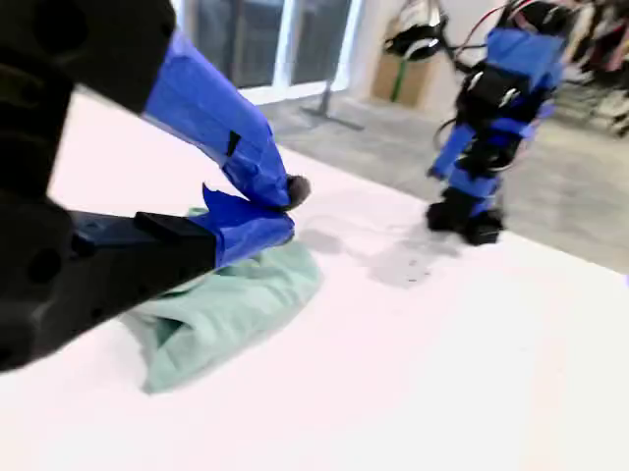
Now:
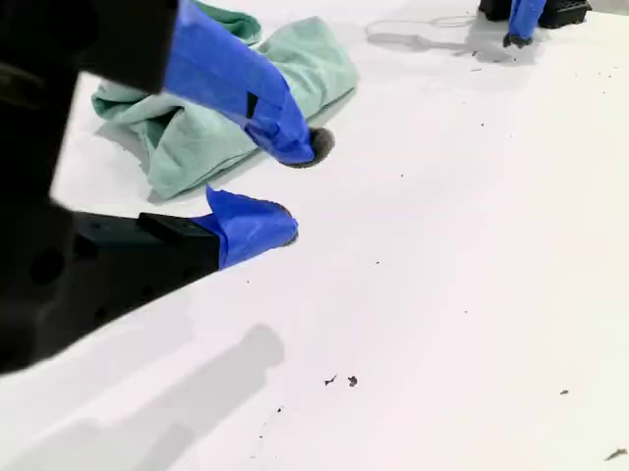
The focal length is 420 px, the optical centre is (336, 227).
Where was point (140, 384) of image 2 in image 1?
out of view
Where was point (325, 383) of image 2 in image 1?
out of view
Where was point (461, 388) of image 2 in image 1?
out of view
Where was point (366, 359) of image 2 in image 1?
out of view
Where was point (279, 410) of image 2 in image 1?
out of view
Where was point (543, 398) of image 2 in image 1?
out of view
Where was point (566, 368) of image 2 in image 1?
out of view
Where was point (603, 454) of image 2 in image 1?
out of view
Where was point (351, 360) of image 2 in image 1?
out of view
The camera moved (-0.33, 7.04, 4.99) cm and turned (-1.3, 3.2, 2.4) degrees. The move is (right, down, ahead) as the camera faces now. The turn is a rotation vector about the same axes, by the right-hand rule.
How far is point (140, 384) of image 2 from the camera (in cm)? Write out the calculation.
In image 1: out of view, so can't triangulate
Estimated depth ≈ 13.5 cm
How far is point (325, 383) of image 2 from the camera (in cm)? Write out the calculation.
In image 1: out of view, so can't triangulate
Estimated depth ≈ 13.7 cm
